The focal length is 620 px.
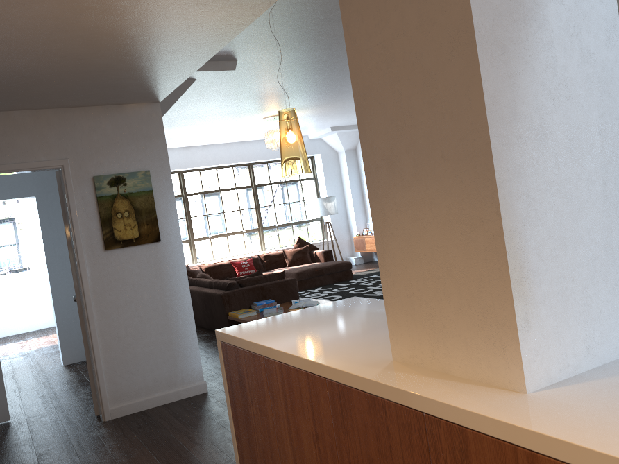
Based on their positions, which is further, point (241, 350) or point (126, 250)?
point (126, 250)

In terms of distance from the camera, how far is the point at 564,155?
69.0 inches

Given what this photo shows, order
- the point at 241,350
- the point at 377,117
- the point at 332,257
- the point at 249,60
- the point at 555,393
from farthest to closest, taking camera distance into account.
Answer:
the point at 332,257, the point at 249,60, the point at 241,350, the point at 377,117, the point at 555,393

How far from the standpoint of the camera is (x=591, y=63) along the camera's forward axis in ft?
5.97

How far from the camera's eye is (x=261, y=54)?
6035mm

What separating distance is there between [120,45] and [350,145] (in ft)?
34.2

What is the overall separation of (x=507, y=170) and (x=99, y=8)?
6.94ft

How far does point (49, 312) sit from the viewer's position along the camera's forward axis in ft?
35.9

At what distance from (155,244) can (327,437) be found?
3.17 metres

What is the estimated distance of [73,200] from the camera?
4.81 metres

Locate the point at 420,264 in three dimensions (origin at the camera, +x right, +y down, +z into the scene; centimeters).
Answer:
(35, 10, 196)

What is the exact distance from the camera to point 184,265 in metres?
5.23

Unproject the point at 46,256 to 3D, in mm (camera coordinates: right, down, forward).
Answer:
(-3133, 297, 7270)

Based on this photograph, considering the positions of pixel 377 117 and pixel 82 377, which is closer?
pixel 377 117

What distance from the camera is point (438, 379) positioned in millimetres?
1882

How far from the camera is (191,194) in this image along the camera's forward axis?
41.4ft

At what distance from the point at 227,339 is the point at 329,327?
561 mm

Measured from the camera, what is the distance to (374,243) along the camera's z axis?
1293 cm

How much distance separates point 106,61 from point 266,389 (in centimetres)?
224

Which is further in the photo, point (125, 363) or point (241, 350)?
point (125, 363)

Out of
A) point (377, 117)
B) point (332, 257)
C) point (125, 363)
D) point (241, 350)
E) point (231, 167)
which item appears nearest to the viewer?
point (377, 117)

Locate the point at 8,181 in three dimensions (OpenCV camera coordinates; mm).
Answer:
(-3506, -590, 7105)

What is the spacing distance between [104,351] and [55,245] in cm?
292
